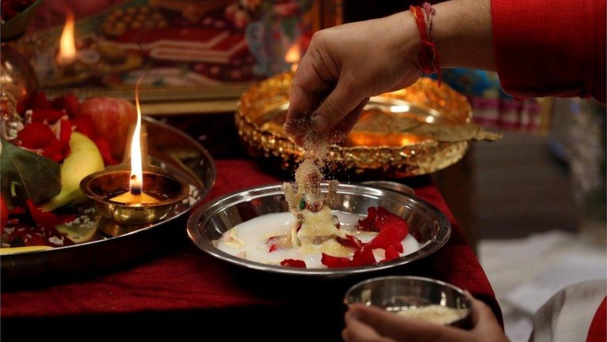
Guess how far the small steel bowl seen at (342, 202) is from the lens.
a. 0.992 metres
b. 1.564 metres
a
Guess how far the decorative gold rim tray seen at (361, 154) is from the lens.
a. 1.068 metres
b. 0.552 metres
a
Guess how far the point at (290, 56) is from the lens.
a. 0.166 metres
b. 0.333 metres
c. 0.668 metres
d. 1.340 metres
d
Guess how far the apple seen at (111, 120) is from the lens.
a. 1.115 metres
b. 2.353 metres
a
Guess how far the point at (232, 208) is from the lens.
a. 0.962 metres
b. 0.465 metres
a
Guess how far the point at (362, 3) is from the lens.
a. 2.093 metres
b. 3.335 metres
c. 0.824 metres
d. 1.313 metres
d
